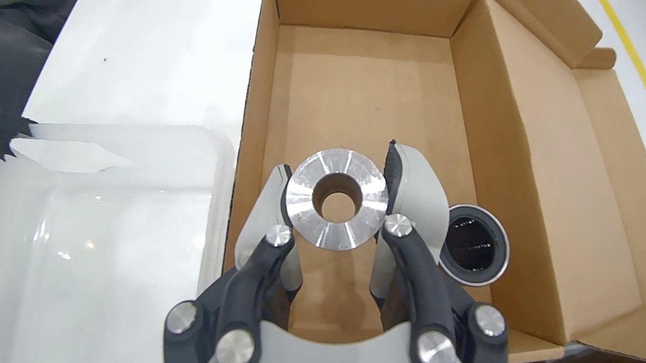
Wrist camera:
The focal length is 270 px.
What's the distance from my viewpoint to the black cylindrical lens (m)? 0.178
